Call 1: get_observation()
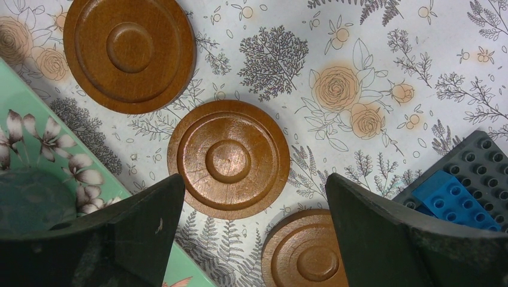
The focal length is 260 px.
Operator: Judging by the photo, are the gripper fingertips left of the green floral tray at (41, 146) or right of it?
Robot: Right
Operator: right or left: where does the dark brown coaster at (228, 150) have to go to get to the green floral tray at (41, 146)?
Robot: Left
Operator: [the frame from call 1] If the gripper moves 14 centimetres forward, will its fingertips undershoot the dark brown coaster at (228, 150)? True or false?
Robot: False
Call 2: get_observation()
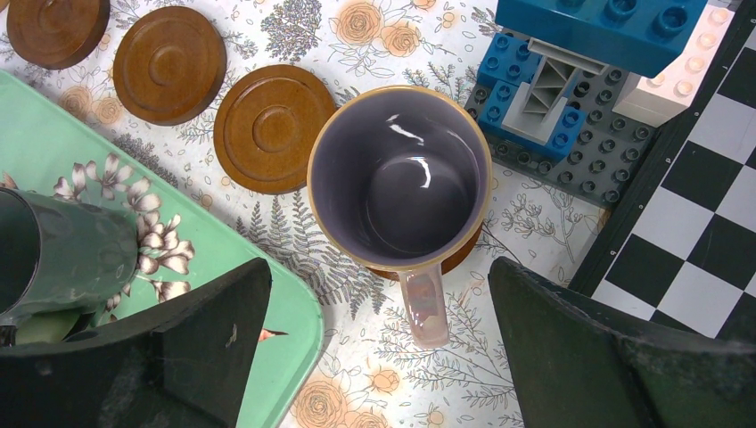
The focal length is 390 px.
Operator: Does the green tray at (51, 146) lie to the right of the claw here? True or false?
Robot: False
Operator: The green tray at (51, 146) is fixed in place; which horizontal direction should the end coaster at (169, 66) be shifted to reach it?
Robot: Left
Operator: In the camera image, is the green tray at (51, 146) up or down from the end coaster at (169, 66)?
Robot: Down
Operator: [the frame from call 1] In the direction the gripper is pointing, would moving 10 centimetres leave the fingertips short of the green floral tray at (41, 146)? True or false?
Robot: False
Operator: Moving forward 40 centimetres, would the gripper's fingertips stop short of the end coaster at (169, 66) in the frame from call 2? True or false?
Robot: False
